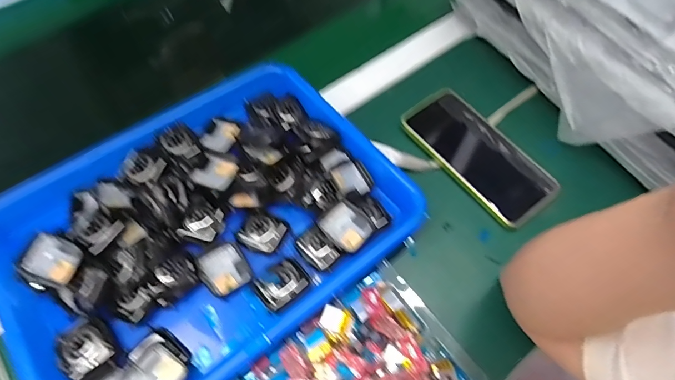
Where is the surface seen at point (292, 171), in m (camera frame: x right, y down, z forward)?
(-0.041, -0.017, 0.383)

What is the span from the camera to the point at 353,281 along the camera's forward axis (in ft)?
1.172

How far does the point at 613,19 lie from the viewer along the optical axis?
35.1 centimetres

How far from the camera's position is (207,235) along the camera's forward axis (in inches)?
14.01

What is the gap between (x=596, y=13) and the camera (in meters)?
0.359

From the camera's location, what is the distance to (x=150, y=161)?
0.375 metres

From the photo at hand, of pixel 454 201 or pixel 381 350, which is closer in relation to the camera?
pixel 381 350

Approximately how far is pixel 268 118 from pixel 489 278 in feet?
0.858

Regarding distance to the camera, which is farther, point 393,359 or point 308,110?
point 308,110

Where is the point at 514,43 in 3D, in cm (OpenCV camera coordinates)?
(19.2, -15.9, 45.3)

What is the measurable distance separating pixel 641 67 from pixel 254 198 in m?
0.347

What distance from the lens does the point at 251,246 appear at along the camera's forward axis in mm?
359

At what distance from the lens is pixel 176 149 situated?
0.391 m

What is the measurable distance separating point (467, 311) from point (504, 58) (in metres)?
0.296

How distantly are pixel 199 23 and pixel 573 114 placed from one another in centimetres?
97.0

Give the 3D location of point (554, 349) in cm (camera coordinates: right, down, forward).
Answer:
(15.6, 11.4, 30.0)

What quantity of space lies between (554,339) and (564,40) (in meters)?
0.268

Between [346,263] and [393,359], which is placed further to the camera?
[346,263]

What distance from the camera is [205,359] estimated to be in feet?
1.053

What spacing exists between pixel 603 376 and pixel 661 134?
8.59 inches

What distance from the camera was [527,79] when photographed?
46.3 centimetres
